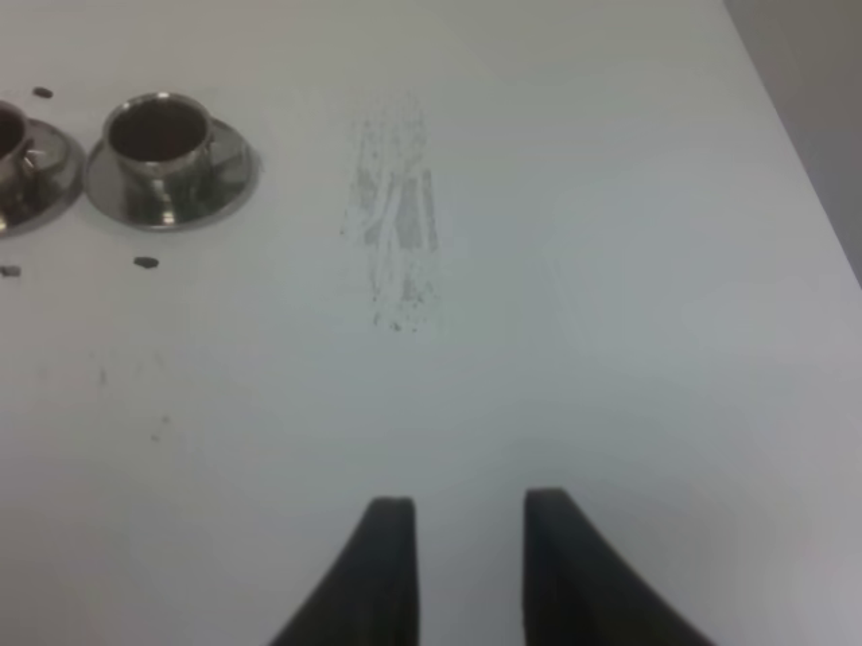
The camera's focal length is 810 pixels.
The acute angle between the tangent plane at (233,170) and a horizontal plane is 41 deg.
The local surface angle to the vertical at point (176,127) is 52 deg.
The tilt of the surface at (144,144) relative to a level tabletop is 43 deg.
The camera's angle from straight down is 36 deg.
